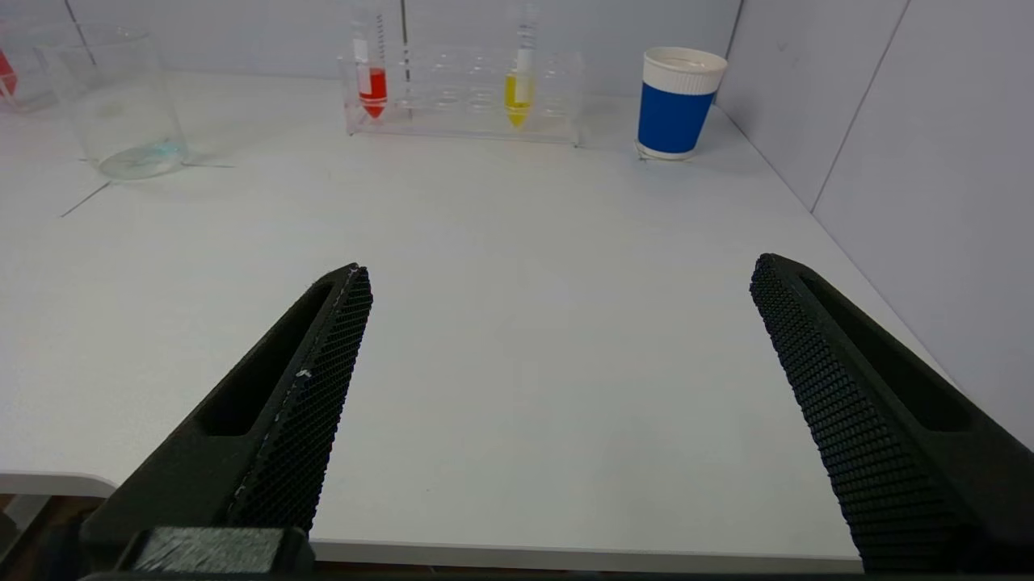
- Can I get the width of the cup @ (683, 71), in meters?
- 0.062 meters
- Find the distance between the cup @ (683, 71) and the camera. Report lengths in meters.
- 0.461 meters
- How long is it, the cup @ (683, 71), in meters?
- 0.110 meters
